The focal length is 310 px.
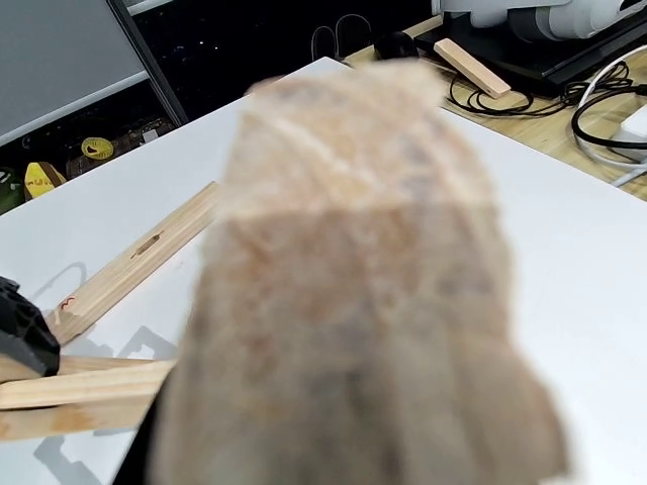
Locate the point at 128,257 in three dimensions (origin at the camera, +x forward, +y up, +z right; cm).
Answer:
(33.4, 0.4, -21.1)

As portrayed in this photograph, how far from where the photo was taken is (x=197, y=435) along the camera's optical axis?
0.086 metres

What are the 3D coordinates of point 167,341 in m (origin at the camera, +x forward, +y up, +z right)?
(0.268, -0.070, -0.136)

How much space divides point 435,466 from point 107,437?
258mm

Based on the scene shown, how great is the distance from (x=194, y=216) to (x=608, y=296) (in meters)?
0.369

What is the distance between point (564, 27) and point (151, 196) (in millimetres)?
563

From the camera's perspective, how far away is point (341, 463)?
0.083 meters

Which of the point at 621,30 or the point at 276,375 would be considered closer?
the point at 276,375

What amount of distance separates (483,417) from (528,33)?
0.521 metres

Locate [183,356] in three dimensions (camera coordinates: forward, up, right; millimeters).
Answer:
(110, -34, -50)

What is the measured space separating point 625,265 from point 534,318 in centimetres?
7.6

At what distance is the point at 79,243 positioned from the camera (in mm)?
370

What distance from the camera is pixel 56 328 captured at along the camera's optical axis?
306 mm

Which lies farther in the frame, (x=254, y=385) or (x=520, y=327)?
(x=520, y=327)

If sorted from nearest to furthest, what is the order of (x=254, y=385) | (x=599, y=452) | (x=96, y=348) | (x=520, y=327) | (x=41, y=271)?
(x=254, y=385)
(x=599, y=452)
(x=520, y=327)
(x=96, y=348)
(x=41, y=271)

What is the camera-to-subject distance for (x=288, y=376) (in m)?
0.100

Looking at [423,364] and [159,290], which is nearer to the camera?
[423,364]

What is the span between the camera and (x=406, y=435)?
0.090 metres

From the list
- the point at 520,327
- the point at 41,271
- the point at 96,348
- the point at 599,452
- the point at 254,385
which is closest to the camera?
the point at 254,385

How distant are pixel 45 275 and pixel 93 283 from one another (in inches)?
3.22

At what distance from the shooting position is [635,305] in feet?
0.644

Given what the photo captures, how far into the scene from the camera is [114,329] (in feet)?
0.948

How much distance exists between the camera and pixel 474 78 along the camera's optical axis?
0.416 m
